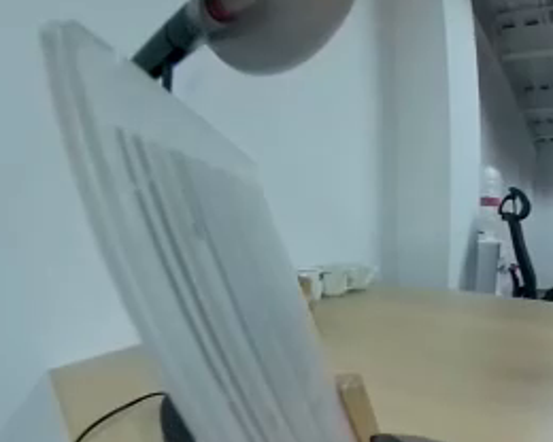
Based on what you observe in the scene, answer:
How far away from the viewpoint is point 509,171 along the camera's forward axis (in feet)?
10.060

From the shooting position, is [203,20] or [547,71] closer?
[203,20]

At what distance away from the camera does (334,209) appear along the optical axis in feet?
3.419

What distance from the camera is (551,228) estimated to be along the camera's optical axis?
3882 mm

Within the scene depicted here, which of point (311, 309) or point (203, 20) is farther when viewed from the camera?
point (311, 309)

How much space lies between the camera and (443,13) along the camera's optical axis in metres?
1.151

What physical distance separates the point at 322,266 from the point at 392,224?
49.3cm

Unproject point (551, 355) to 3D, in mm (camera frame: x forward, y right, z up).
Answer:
(387, 458, -217)

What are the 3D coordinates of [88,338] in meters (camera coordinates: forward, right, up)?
(0.563, -0.366, -0.211)

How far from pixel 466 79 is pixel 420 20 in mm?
362

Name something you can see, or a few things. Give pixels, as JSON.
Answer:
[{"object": "card", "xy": [211, 341]}]

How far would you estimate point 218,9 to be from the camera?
265 mm

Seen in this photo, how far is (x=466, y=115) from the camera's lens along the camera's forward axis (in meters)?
1.310

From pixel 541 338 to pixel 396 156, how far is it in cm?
99.6

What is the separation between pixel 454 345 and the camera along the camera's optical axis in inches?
19.56

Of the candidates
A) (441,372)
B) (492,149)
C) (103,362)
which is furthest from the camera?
(492,149)

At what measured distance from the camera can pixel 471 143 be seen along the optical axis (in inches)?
53.48

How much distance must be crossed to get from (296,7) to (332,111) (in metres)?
0.810
